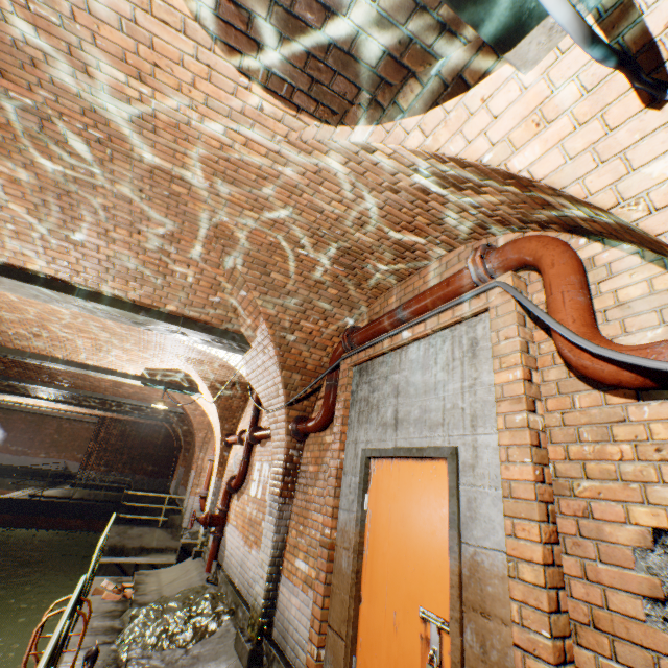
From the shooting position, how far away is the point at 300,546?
4211mm

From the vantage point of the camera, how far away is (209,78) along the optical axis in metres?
2.00

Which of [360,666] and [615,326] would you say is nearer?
[615,326]

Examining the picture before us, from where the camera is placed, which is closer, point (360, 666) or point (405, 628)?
point (405, 628)

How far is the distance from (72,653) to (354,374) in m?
5.42

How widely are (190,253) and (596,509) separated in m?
4.04

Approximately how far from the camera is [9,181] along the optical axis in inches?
121

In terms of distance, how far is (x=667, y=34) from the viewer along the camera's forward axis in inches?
45.8

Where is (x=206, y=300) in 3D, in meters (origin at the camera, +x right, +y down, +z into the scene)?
(-1.71, -0.45, 4.48)

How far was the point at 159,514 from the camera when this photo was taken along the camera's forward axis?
49.4 ft

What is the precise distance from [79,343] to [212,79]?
7580mm

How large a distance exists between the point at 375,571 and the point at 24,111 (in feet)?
14.8

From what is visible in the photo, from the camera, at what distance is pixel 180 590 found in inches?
259

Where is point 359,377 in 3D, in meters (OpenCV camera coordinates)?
(0.30, 0.51, 3.95)

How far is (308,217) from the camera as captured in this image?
10.2 ft

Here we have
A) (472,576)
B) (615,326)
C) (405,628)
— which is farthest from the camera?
(405,628)

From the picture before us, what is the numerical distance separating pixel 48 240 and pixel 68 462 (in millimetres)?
30981

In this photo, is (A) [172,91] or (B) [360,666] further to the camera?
(B) [360,666]

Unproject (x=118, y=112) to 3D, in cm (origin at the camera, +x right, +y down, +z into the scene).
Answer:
(-153, -157, 236)

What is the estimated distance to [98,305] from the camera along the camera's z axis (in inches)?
173

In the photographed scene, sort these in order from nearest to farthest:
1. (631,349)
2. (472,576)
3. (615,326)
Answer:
(631,349) < (615,326) < (472,576)

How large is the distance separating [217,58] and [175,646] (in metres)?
6.75

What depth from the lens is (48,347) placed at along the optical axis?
299 inches
